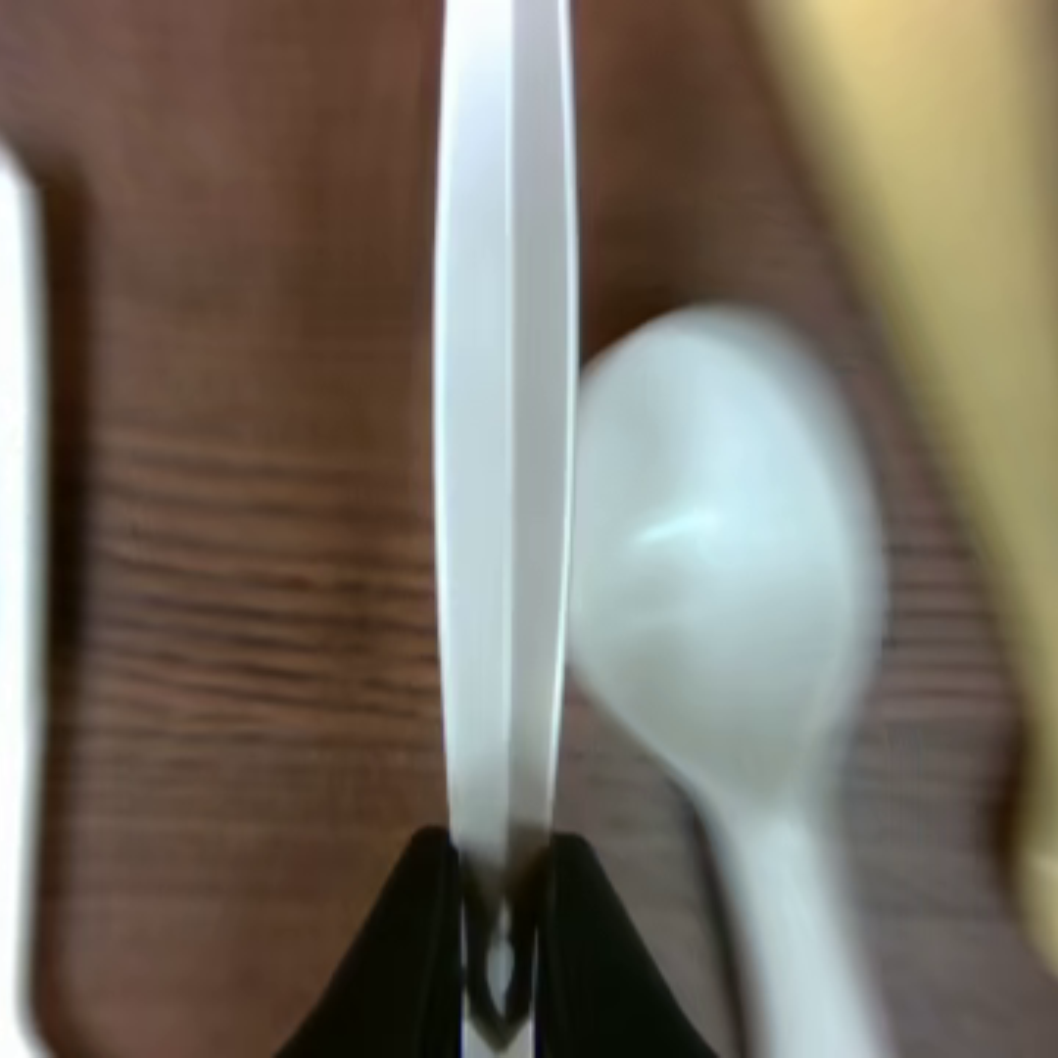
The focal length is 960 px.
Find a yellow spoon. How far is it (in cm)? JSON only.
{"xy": [933, 86], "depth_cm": 9.1}
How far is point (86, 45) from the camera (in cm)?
8.3
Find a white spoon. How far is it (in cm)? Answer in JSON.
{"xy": [724, 539], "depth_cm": 10.5}
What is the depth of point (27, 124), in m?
0.085
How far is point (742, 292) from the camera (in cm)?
9.7
